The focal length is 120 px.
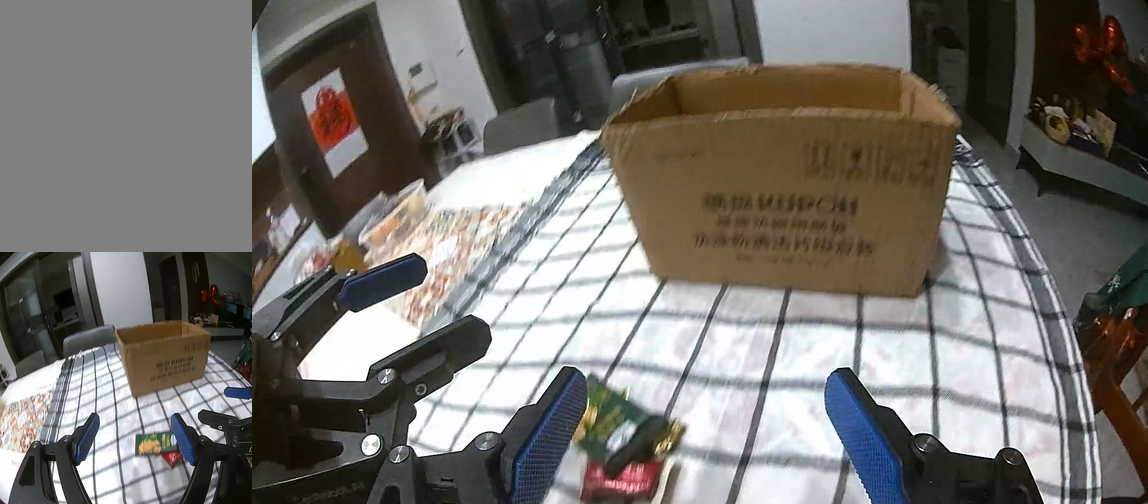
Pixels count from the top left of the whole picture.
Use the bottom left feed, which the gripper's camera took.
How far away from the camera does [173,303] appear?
97.27 inches

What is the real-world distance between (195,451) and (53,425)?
368mm

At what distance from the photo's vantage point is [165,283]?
2.398m

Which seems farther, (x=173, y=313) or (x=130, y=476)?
(x=173, y=313)

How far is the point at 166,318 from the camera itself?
313.6 centimetres

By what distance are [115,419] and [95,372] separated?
243 millimetres

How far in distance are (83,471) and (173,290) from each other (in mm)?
3384

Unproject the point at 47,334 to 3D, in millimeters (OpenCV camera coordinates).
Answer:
(-1099, -608, 1304)

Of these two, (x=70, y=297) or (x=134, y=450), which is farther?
(x=70, y=297)

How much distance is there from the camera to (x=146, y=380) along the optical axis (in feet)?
0.943

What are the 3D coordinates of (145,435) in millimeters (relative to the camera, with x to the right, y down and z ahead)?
(38, 116, 219)

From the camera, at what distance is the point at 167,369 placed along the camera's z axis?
0.277 m

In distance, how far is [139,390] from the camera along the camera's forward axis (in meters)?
0.304

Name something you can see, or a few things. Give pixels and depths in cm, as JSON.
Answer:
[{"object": "cardboard box", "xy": [164, 357], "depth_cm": 25.3}, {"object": "grey chair", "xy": [88, 339], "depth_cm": 70.8}, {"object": "checked cloth", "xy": [97, 372], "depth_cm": 46.6}, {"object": "table", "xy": [107, 388], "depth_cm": 37.8}, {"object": "green snack packet", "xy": [154, 444], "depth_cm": 19.4}, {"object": "red packet", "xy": [172, 459], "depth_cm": 16.3}]

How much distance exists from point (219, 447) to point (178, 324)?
398mm

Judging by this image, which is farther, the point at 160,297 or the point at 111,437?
the point at 160,297

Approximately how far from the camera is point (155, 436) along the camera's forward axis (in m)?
0.206

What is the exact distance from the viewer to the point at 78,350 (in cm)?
71.0
